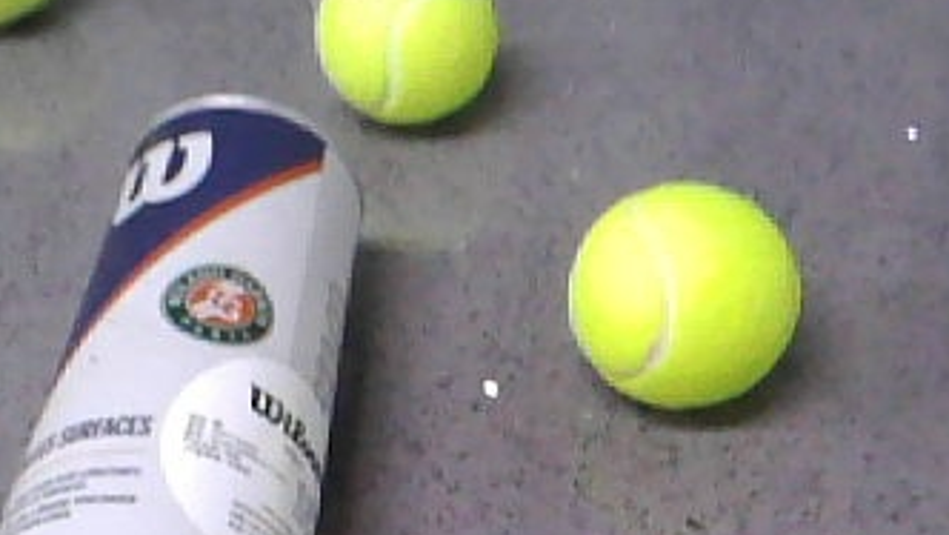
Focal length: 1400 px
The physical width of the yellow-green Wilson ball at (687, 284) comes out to 7 cm.
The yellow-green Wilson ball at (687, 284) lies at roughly 39 cm from the camera.
